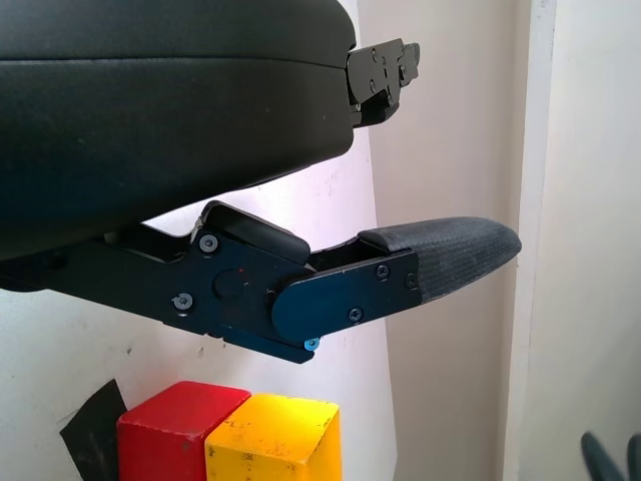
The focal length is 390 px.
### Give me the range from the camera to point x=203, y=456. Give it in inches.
about 5.7 inches

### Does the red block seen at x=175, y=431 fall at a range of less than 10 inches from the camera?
yes

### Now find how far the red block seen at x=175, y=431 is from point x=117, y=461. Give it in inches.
about 1.4 inches

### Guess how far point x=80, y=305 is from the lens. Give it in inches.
about 5.7 inches

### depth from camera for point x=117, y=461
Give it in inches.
about 6.2 inches

